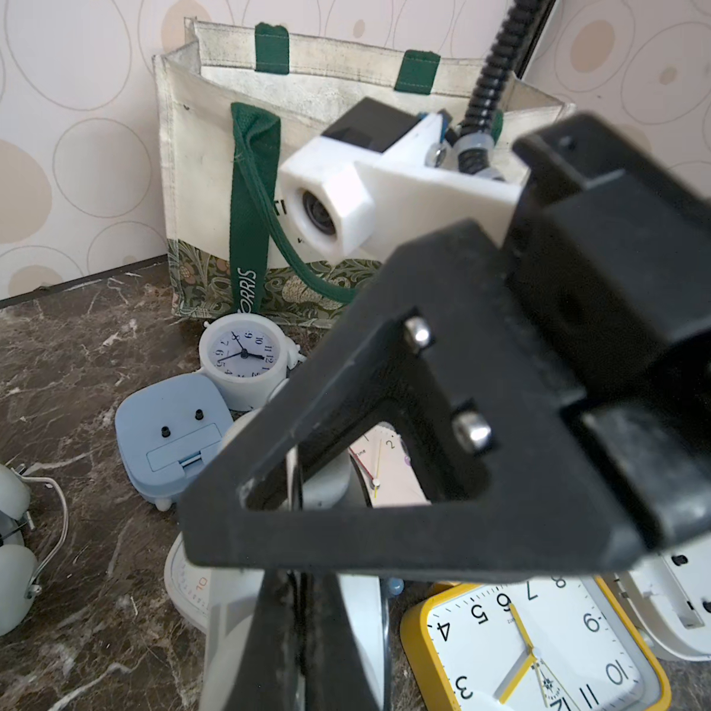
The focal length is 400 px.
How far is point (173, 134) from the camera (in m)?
0.322
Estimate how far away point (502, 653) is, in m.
0.262
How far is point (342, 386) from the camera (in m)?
0.086
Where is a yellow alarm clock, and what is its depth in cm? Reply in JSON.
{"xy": [534, 645], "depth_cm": 26.8}
